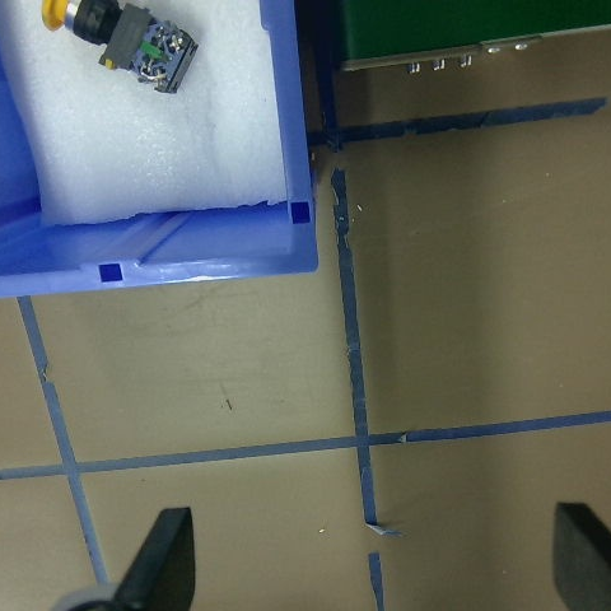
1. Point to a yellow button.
122,33
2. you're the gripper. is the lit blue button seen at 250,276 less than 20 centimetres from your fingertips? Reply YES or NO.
The camera can't see the lit blue button from here.
